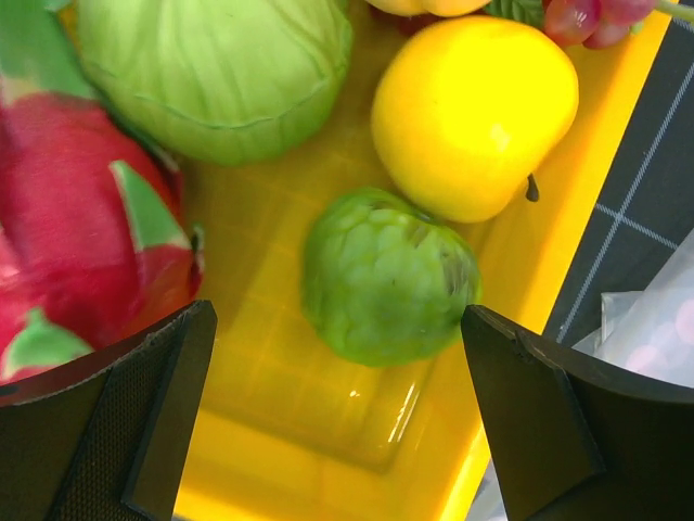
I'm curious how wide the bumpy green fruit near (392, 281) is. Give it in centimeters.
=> 6 centimeters, roughly.
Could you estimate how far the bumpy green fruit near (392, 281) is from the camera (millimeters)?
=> It's 146 millimeters away.
